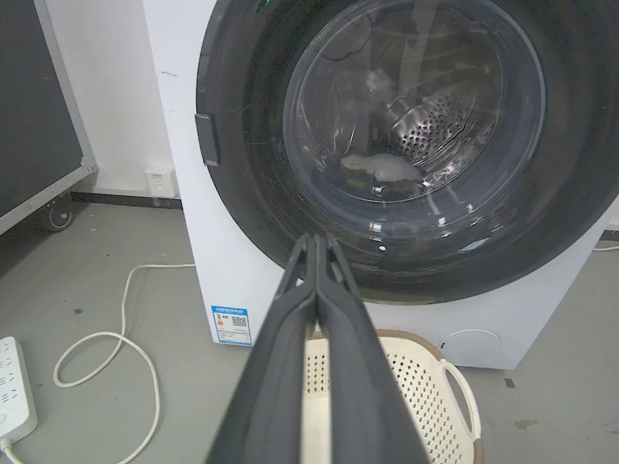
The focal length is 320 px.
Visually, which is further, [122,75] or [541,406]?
[122,75]

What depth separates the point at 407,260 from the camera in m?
0.439

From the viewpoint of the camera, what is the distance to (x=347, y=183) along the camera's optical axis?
1.510 feet

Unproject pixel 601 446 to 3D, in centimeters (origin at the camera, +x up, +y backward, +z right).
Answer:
(-38.2, -51.4, 51.5)

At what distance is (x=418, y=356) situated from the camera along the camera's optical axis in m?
0.531

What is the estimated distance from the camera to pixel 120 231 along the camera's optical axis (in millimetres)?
1060

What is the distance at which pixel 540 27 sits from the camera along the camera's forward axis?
28.4 cm

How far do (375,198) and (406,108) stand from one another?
0.131m

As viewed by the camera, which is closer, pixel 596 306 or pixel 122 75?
pixel 596 306

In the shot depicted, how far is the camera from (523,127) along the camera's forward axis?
37.0cm

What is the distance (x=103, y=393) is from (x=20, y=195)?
1.994 feet

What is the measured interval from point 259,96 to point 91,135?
0.961 meters

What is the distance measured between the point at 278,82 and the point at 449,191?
272 millimetres

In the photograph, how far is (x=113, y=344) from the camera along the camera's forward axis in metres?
0.694

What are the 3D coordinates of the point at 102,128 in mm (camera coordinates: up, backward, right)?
(338, -1026, -676)

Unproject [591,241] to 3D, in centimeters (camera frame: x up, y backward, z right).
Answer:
(-1.4, -42.5, 40.3)

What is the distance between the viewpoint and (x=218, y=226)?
19.23 inches

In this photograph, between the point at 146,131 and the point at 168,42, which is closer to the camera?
the point at 168,42

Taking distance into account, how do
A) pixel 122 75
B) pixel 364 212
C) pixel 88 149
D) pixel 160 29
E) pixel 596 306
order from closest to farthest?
pixel 160 29
pixel 364 212
pixel 596 306
pixel 122 75
pixel 88 149

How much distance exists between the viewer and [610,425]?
1.783 feet

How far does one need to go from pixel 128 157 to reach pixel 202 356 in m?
0.761

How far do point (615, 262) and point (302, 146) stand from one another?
1104mm

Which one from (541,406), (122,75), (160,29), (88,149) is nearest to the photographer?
(160,29)
